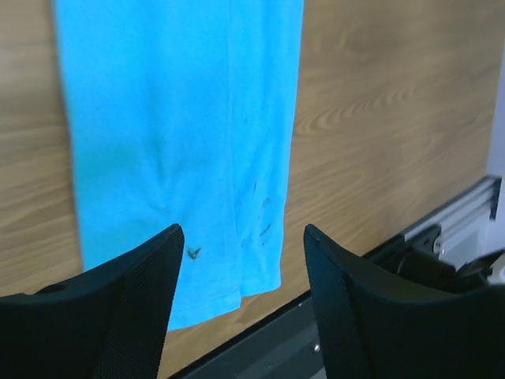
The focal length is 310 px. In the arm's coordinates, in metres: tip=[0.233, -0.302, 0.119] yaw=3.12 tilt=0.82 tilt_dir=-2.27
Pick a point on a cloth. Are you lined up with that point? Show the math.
Cloth: at (179, 88)
Where the gripper would land if lowered vertically: (169, 188)
Offset right in the picture ≈ 0.012 m
Offset up in the picture ≈ 0.071 m
Picture right, in the arm's axes = (cos(yaw), sin(yaw)) = (cos(3.12), sin(3.12)) = (-1.000, 0.022)
Picture up, in the arm's axes = (-sin(yaw), cos(yaw)) = (-0.022, -1.000)
Move = offset right × picture right + offset up × picture up = 0.012 × (-1.000, 0.022) + 0.071 × (-0.022, -1.000) = (-0.014, -0.071) m
New position = tip + move = (0.233, -0.302) + (-0.014, -0.071) = (0.219, -0.373) m
Length of the move = √((-0.014)² + (-0.071)²) = 0.072 m
Lined up (within 0.02 m)? 0.072 ≥ 0.02, so no
